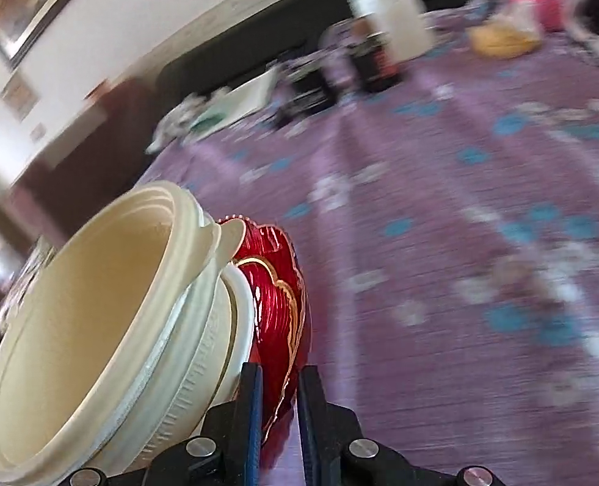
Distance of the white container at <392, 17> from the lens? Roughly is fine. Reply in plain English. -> 17 inches.
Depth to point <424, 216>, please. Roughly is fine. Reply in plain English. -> Looks like 10 inches.
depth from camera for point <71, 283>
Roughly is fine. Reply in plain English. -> About 7 inches from the camera.
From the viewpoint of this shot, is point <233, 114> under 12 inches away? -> No
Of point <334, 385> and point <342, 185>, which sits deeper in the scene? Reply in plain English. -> I'd go with point <342, 185>.
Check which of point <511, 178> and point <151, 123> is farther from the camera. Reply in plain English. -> I'd go with point <151, 123>.
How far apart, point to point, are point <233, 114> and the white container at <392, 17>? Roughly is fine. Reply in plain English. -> Close to 13 inches.
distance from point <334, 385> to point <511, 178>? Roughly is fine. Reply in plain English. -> 7 inches or so.
